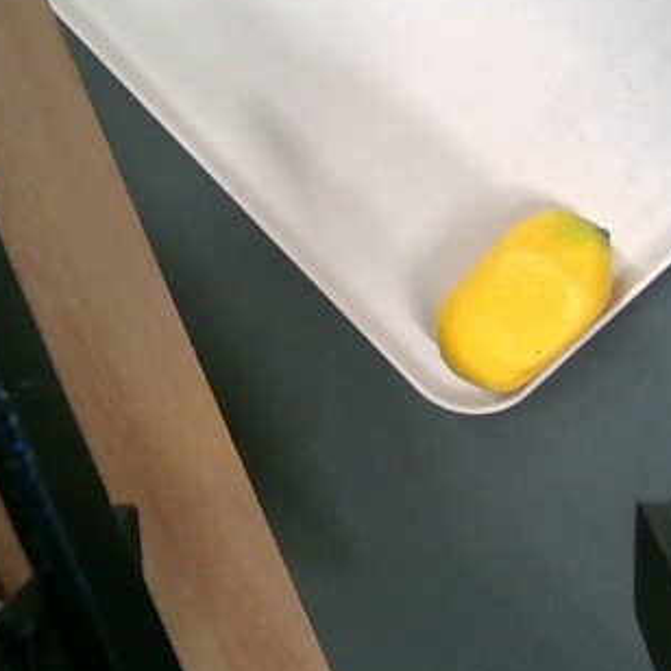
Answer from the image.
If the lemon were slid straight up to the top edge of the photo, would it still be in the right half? Yes
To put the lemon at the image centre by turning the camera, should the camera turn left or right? Right
